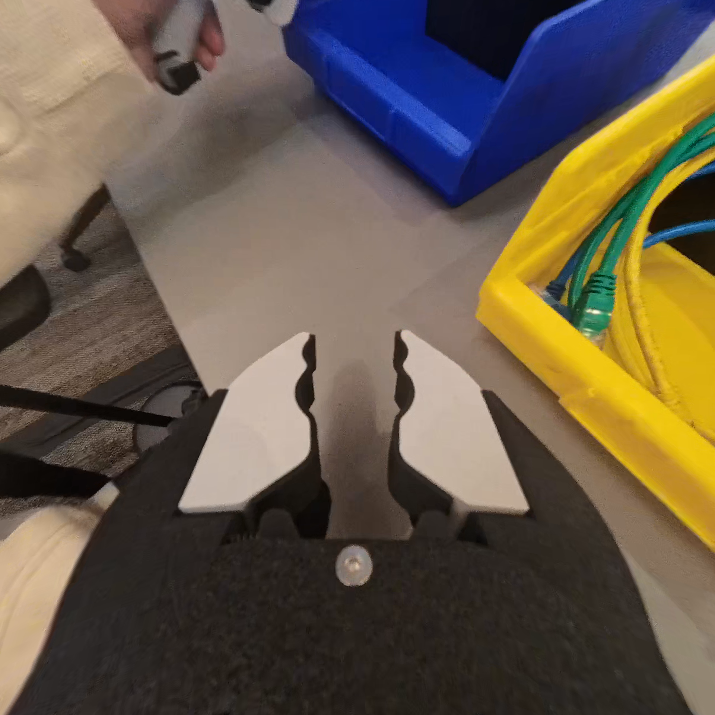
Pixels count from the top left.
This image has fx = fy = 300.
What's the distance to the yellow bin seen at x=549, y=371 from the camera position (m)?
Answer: It's 0.14 meters away.
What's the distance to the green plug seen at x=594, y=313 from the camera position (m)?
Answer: It's 0.14 meters away.
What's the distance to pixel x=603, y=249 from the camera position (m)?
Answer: It's 0.20 meters away.
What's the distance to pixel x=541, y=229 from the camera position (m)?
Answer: It's 0.12 meters away.
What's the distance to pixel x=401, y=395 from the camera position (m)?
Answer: It's 0.10 meters away.
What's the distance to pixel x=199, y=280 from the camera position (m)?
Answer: It's 0.21 meters away.
